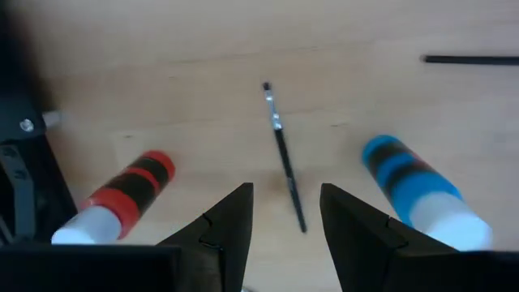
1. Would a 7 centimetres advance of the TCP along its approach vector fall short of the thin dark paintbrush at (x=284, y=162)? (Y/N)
Y.
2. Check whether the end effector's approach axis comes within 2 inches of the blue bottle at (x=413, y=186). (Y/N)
N.
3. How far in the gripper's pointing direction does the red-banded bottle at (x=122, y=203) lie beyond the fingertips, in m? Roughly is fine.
0.05 metres.
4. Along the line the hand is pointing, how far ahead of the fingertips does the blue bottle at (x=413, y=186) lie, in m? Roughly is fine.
0.03 metres.
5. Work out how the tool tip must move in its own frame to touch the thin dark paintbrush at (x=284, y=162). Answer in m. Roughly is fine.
0.01 metres right; 0.03 metres down; 0.11 metres forward.
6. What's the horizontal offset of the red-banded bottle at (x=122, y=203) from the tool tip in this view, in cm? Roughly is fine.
10 centimetres left.
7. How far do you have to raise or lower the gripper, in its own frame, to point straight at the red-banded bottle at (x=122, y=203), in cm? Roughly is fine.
3 centimetres down.
